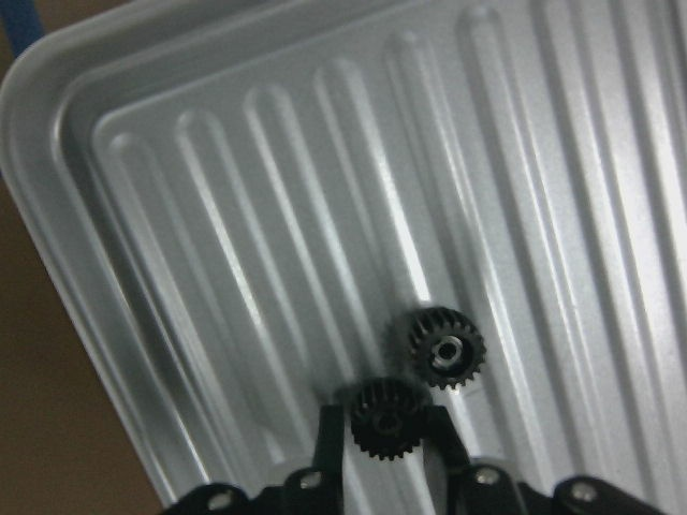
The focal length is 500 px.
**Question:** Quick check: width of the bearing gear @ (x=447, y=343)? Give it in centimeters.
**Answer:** 2.0 cm

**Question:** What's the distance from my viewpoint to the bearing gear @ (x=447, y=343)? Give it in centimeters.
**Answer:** 14.3 cm

